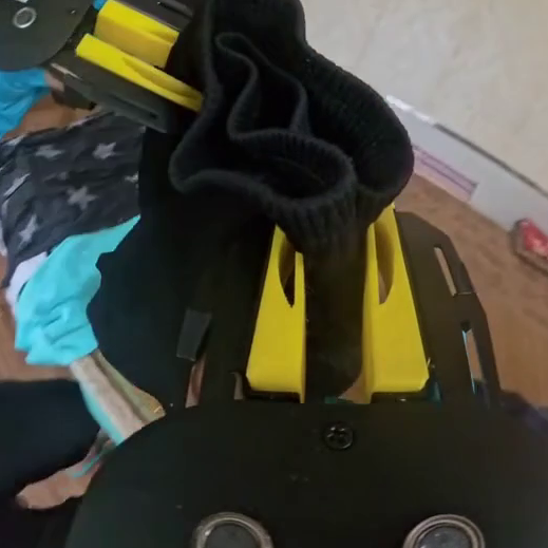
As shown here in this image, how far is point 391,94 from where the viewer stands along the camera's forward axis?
177.3 centimetres

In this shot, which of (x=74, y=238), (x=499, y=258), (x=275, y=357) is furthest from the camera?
(x=499, y=258)

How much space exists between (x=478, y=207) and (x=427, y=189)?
527mm

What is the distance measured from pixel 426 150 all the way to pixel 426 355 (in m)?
2.249

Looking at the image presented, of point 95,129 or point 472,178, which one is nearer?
point 95,129

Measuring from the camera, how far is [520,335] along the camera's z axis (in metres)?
0.893

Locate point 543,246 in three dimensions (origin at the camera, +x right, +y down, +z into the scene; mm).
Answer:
(1643, -81, 1342)

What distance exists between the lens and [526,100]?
48.09 inches

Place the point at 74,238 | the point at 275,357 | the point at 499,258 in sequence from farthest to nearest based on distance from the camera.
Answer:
the point at 499,258 → the point at 74,238 → the point at 275,357

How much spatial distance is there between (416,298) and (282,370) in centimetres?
3.9

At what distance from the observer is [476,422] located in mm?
46

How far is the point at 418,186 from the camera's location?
1.630 meters

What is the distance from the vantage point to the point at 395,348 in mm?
67

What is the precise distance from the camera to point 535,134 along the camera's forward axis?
1.293m

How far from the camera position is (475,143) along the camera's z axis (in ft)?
5.205

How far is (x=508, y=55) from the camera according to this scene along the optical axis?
1137 millimetres

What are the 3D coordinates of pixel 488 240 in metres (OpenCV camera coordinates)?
(1.223, -0.145, 1.412)

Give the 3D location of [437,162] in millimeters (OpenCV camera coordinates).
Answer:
(1171, -780, 1808)

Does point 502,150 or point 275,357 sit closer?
point 275,357

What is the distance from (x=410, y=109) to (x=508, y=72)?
0.770 meters

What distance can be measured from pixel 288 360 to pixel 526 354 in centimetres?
120.8

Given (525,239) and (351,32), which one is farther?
(351,32)

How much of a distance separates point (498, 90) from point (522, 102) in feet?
0.610
